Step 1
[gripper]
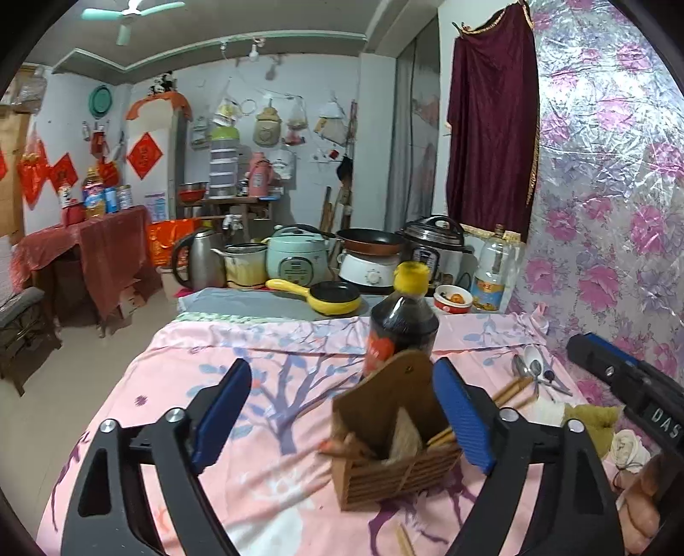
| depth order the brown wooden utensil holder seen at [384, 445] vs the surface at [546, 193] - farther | The surface at [546, 193] |
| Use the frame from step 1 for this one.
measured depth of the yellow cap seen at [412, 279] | 246 millimetres |
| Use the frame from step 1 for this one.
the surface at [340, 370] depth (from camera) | 484 millimetres |
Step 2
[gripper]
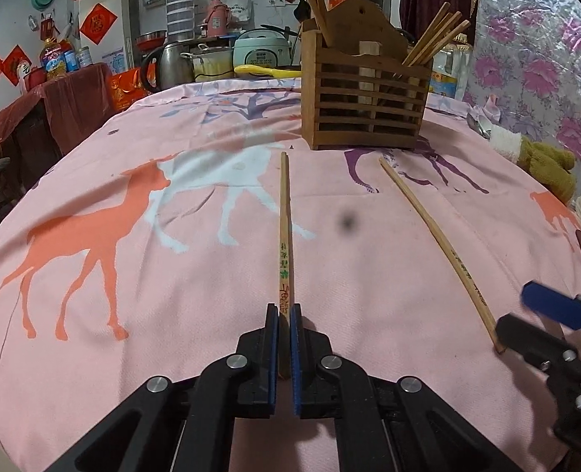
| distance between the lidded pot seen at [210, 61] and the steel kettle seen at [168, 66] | 167 millimetres |
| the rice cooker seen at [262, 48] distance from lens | 715 millimetres |
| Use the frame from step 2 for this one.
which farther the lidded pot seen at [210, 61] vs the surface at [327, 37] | The lidded pot seen at [210, 61] |
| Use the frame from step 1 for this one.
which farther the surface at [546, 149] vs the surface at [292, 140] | The surface at [292, 140] |
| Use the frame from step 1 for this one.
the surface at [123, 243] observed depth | 1272 millimetres |
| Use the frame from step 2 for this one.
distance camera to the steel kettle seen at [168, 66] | 730 millimetres |
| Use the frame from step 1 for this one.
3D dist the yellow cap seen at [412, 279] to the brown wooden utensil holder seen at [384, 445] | 189 millimetres |
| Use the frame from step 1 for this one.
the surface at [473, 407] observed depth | 82 millimetres |
